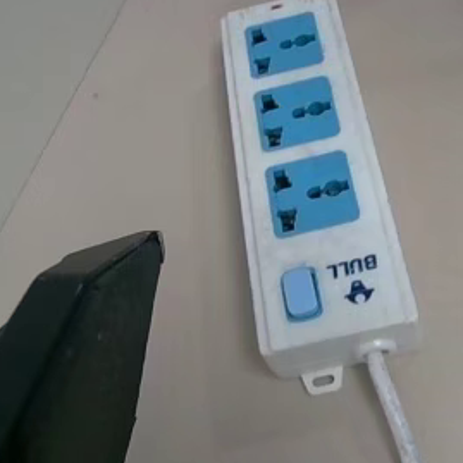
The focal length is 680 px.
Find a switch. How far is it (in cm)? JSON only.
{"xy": [296, 283], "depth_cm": 24.3}
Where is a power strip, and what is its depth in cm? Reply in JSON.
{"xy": [331, 291], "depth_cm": 24.2}
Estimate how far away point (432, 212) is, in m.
0.29
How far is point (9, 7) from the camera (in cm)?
41.0
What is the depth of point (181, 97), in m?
0.35
